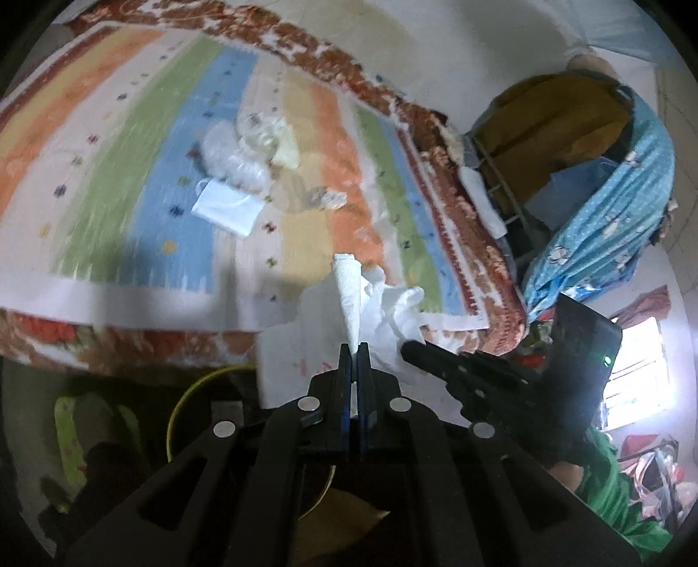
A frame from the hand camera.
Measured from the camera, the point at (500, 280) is 882 mm away.
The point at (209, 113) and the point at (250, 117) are 88 mm apart.
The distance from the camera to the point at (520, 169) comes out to 1060 mm.
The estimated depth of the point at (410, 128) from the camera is 1057 mm.
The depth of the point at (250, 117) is 399 mm.
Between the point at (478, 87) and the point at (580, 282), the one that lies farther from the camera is the point at (580, 282).
